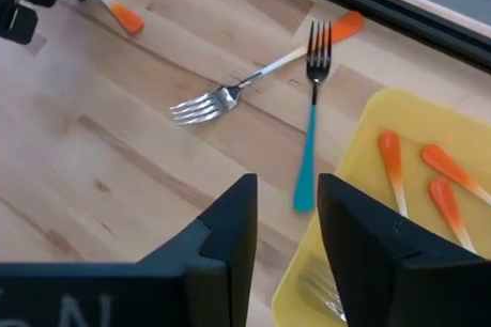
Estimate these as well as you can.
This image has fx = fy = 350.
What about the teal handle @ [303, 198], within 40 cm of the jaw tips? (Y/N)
Y
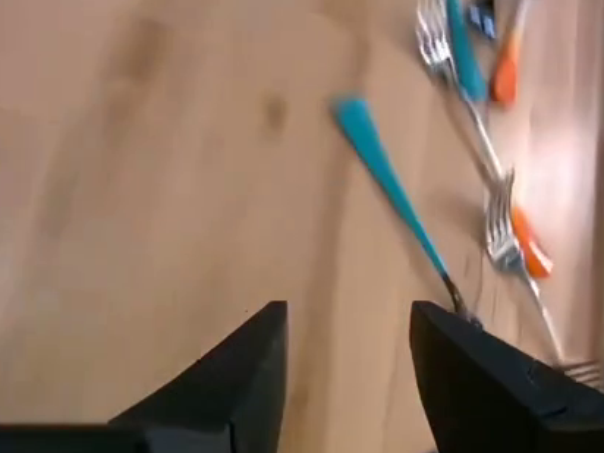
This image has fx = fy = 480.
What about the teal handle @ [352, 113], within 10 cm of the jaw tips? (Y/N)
N
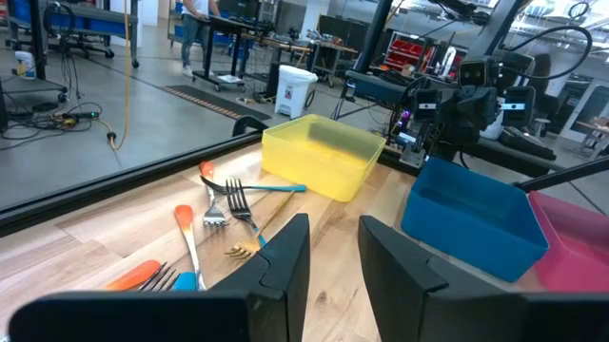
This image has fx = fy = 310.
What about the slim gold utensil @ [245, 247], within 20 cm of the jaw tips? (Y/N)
N
